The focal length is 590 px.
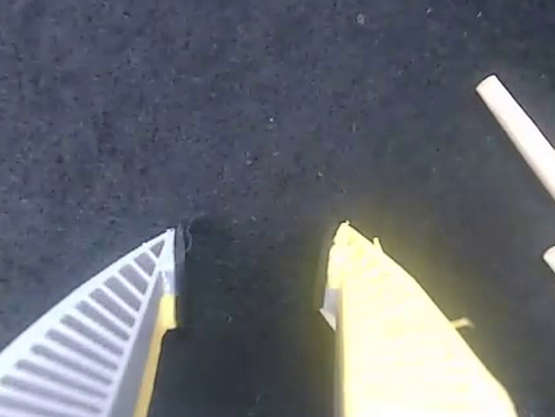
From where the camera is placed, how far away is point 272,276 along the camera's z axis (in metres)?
0.13

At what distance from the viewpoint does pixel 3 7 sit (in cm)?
11.0

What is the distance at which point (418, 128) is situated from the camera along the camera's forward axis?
126mm

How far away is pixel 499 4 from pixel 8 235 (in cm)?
11.2

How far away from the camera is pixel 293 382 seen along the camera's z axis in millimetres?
132

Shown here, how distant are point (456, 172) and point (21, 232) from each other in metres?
0.09

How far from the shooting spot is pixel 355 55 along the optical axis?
0.12 metres

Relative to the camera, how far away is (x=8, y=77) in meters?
0.11

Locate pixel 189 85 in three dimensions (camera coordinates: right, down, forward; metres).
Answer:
(-0.018, -0.025, 0.118)

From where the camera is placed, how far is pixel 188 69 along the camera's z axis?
4.62 inches

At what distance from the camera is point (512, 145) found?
0.425 feet

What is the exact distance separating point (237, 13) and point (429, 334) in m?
0.07

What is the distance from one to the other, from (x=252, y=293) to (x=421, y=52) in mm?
62

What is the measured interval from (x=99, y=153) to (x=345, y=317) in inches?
2.29

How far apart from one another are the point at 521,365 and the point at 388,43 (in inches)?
3.05

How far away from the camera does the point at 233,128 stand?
0.12 meters

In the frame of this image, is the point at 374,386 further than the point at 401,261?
No

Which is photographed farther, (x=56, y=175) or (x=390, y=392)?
(x=56, y=175)

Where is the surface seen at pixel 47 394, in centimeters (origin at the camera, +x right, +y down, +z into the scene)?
(-3.2, 2.5, 8.2)

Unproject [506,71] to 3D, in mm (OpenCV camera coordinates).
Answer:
(48, -29, 127)
